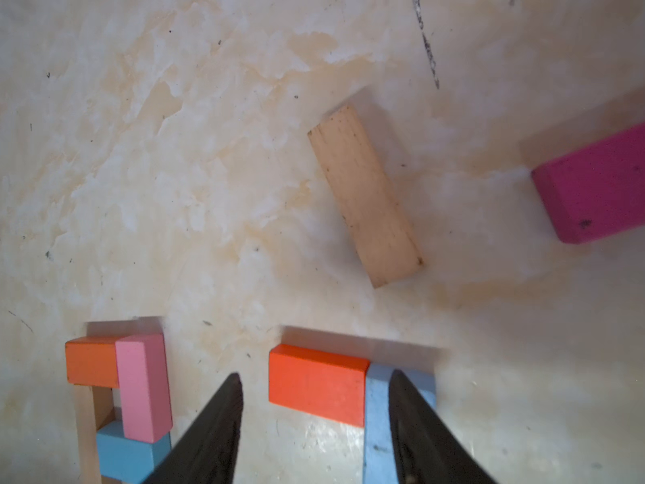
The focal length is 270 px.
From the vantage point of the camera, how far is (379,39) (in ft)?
0.427

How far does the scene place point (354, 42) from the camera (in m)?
0.134

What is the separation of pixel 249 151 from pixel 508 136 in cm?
12.6

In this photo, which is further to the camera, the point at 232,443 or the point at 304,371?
the point at 304,371

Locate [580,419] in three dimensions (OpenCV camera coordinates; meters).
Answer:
(0.098, 0.063, 0.109)

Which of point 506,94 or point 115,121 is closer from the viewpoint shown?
point 506,94

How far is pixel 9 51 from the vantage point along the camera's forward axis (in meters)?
0.245

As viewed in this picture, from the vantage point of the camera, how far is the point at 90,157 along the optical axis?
20.5 centimetres

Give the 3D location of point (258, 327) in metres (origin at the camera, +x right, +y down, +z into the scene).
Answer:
(-0.037, 0.046, 0.156)

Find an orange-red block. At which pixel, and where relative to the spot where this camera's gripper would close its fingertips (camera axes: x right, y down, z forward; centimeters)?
(319, 383), offset (0.2, 1.4, 3.5)

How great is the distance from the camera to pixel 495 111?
0.115 m

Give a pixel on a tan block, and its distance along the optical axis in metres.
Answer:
[367,195], 0.119 metres

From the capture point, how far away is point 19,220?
243 mm

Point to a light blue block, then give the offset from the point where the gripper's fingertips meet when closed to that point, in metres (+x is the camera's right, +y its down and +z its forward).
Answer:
(376, 418), offset (0.027, 0.022, 0.024)

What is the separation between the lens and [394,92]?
0.128 meters

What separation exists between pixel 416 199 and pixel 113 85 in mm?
230

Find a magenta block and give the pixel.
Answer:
[624,176]

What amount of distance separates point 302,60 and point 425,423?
0.156 m

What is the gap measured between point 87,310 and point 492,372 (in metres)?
0.277

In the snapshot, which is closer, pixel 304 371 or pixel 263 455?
pixel 304 371

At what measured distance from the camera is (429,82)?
0.123m
